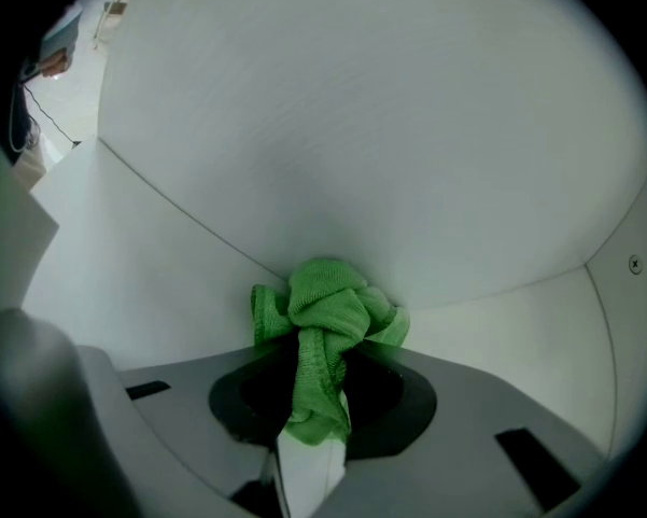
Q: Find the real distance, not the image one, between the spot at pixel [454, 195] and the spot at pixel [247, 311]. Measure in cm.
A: 11.3
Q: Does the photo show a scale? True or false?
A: false
